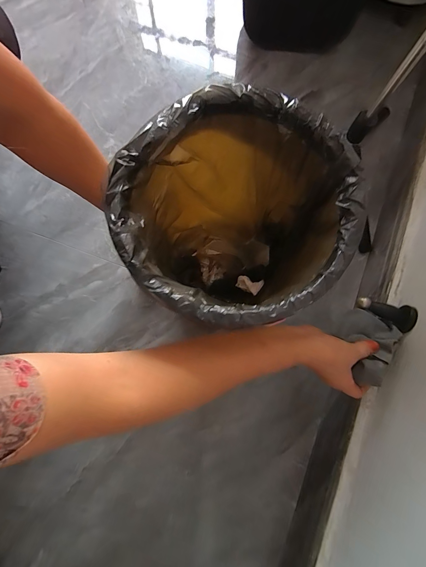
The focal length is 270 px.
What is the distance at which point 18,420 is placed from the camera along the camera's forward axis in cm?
18.4

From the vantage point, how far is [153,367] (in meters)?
0.28

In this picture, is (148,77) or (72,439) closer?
(72,439)

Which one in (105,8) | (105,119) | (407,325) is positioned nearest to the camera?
(407,325)

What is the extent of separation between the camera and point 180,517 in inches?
19.18

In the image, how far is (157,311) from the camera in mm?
546

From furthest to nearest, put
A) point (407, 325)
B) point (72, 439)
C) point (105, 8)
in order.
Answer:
point (105, 8) → point (407, 325) → point (72, 439)

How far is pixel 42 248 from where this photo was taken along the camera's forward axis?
0.57 meters

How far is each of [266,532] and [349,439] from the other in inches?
9.12

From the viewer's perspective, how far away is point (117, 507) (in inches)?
19.16

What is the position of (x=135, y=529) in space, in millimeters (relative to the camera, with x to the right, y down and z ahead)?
(-140, 447, 482)

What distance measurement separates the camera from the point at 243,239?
0.55 metres

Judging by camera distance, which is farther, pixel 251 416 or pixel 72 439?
pixel 251 416

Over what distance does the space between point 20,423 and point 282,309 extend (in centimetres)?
22.2

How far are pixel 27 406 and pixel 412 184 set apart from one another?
2.178ft

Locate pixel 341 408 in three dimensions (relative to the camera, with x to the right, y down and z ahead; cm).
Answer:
(21.1, 20.6, 43.8)

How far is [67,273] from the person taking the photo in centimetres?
55.9

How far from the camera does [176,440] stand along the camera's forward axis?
511mm

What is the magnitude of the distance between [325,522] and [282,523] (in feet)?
0.40

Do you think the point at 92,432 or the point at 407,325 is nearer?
the point at 92,432

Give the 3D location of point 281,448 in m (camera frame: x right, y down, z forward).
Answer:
(0.128, 0.310, 0.500)

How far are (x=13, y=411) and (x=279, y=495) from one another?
1.624 feet

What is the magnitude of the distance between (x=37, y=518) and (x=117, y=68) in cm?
96.7
